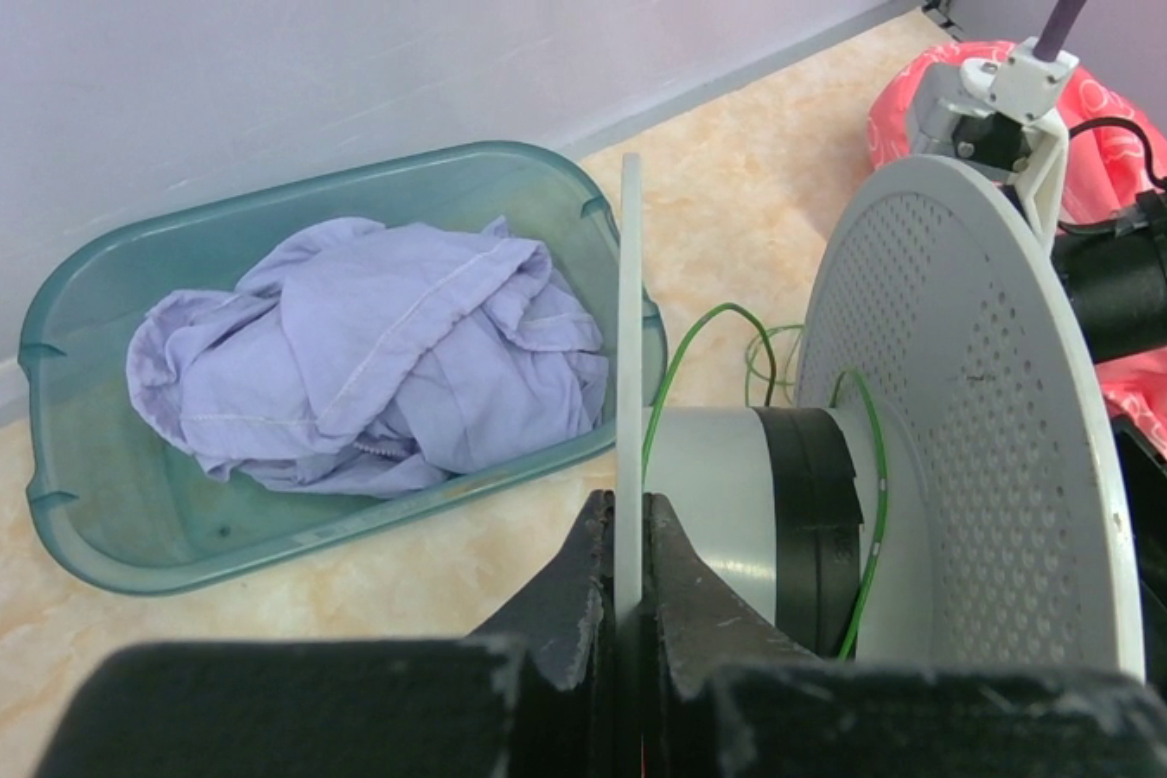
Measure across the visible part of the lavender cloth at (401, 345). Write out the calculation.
Actual size ≈ 27.3 cm
Opposite edges: (152, 427), (570, 291)
Size in pixels = √((570 - 152)² + (427 - 291)²) = 440 px
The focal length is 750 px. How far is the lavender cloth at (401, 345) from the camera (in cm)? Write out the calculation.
Depth = focal length · actual size / size in pixels = 750 · 27.3 / 440 = 46.5 cm
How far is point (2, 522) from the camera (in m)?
0.472
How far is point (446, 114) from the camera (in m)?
0.567
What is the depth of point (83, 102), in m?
0.413
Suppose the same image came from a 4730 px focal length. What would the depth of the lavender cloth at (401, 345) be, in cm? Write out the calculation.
Depth = focal length · actual size / size in pixels = 4730 · 27.3 / 440 = 293.5 cm
